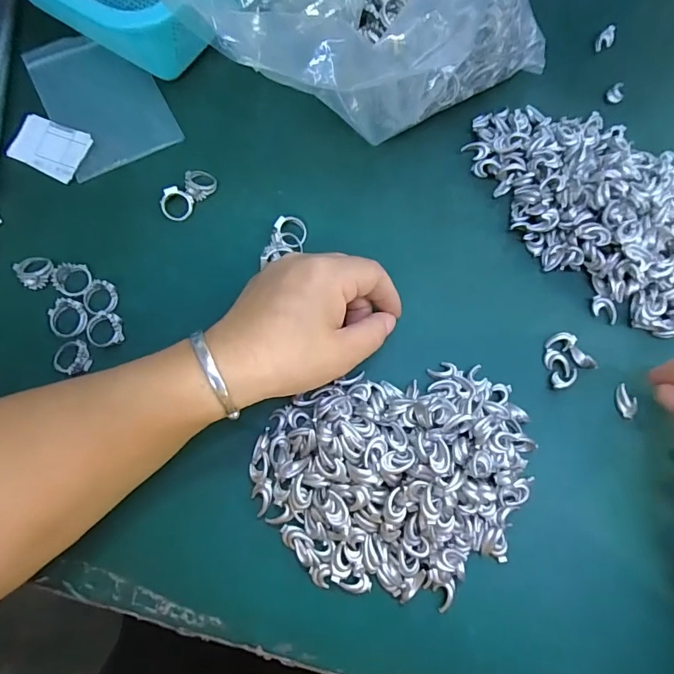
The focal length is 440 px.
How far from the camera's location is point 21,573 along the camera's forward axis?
22.5 centimetres

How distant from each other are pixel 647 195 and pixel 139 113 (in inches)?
14.03

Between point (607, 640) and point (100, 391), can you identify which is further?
point (607, 640)

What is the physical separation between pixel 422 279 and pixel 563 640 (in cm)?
22.7

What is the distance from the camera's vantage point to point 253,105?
0.33m

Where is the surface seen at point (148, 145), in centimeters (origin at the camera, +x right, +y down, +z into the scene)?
(-13.5, -13.6, 31.6)

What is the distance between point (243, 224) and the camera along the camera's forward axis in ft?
1.01

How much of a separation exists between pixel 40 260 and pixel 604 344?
0.37m

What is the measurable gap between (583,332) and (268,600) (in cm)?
25.5

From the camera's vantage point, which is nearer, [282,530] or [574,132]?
[282,530]

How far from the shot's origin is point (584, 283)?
30.1 centimetres

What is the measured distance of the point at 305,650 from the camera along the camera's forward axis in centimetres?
24.1

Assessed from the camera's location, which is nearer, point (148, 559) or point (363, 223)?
point (148, 559)

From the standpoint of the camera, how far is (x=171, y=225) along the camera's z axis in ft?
1.00

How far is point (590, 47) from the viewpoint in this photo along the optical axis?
358 mm

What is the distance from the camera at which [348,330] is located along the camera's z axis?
0.24 meters

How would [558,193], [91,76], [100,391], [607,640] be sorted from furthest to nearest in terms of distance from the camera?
[91,76] → [558,193] → [607,640] → [100,391]

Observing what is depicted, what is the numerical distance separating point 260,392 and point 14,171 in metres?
0.25

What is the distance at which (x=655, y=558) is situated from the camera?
25.8cm

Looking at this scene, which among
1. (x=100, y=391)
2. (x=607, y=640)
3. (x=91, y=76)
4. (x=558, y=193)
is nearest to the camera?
(x=100, y=391)

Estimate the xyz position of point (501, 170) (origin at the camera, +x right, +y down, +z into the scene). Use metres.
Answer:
(0.118, -0.119, 0.317)

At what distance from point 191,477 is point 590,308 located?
10.95 inches

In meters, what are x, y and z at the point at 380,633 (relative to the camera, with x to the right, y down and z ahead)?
(0.024, 0.164, 0.245)
